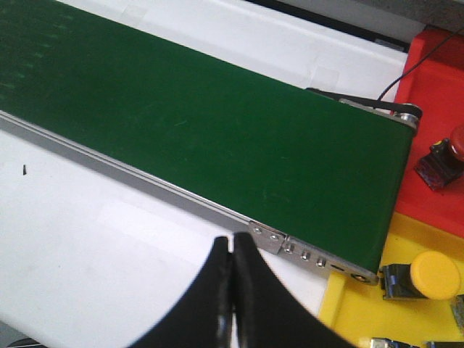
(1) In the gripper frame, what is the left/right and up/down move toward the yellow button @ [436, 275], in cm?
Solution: right by 15.7, down by 10.5
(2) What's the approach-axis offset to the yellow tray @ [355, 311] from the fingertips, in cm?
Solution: 16.7
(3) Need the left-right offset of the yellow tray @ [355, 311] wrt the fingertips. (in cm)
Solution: right by 11.6
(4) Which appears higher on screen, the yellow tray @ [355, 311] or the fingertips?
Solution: the fingertips
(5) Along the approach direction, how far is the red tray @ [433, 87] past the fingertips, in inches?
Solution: 13.8
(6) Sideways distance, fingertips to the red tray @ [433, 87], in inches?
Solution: right by 9.9
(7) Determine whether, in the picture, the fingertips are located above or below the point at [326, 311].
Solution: above
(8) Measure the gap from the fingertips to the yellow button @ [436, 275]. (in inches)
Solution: 9.0
